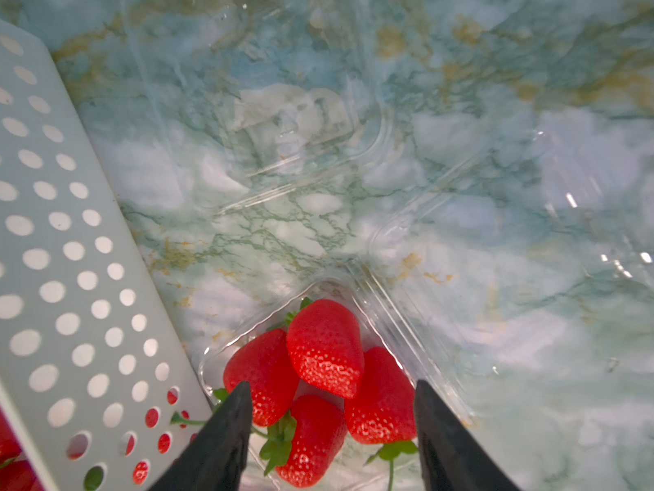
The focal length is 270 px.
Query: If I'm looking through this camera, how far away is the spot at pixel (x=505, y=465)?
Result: 6.3 in
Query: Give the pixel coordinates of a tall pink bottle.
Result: There isn't a tall pink bottle in this view.
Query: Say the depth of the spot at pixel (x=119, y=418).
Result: 5.1 in
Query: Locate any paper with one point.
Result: This photo doesn't show any paper.
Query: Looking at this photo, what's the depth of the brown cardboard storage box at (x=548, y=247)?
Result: I don't see a brown cardboard storage box.
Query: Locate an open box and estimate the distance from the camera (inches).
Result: (x=398, y=336), 6.1 in
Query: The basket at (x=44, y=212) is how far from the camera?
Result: 5.0 in
